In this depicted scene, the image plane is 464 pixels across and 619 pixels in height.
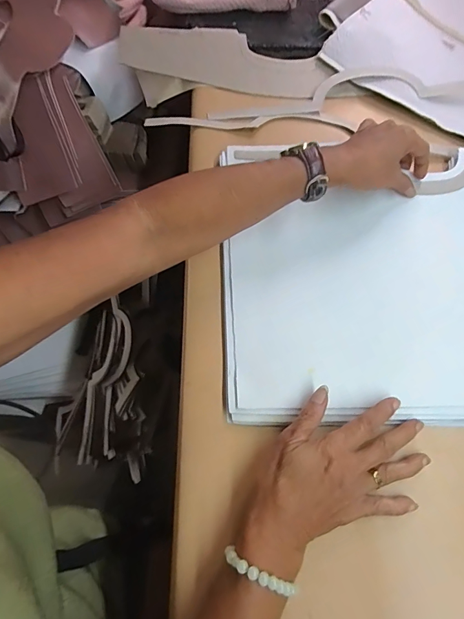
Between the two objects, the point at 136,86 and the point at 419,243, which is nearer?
the point at 419,243

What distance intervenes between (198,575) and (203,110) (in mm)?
495

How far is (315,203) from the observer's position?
393mm

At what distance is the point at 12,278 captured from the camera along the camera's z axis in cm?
20.3

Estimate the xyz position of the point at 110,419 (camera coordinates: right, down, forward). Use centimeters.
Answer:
(-21.9, 20.2, 71.6)

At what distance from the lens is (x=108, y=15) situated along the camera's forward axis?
0.604m

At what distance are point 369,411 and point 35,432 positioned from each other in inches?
28.93

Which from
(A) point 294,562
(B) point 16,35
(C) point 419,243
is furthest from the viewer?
(B) point 16,35

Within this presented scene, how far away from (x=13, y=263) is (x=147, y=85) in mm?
437

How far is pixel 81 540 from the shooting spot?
1.345ft

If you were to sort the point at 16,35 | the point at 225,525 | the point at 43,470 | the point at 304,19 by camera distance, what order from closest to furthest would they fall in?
the point at 225,525 → the point at 304,19 → the point at 16,35 → the point at 43,470

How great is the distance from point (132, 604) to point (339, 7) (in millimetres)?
772

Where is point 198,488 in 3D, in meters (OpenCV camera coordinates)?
(-0.026, 0.148, 0.315)

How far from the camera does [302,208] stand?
39.0 centimetres

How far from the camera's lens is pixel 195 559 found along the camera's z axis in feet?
0.944

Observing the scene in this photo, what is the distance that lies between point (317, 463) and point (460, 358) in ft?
0.604

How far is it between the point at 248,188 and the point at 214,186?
0.097ft

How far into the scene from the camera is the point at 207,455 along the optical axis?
0.327 metres

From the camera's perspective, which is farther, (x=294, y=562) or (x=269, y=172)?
(x=269, y=172)

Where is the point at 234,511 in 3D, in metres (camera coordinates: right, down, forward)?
(0.004, 0.162, 0.303)

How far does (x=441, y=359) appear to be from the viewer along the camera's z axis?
344 mm

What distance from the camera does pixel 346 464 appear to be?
0.923 feet
